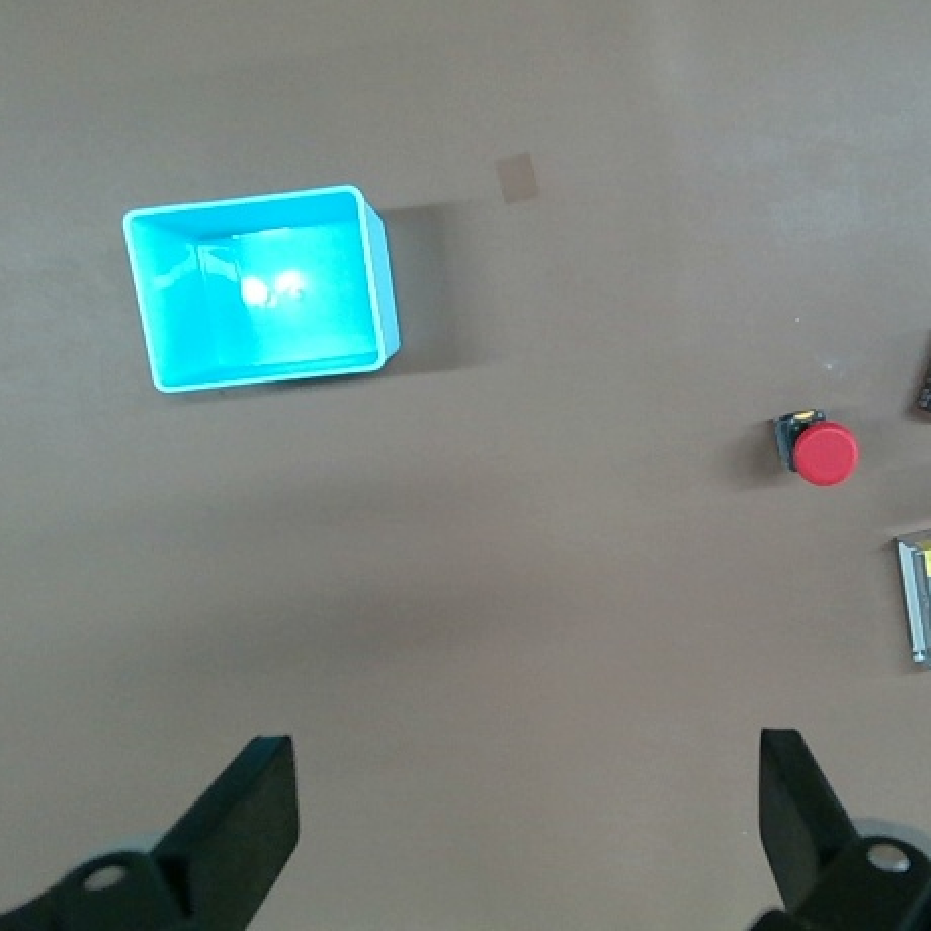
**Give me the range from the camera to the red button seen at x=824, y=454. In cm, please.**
About 47.4 centimeters

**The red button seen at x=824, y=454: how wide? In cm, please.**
About 4.0 centimeters

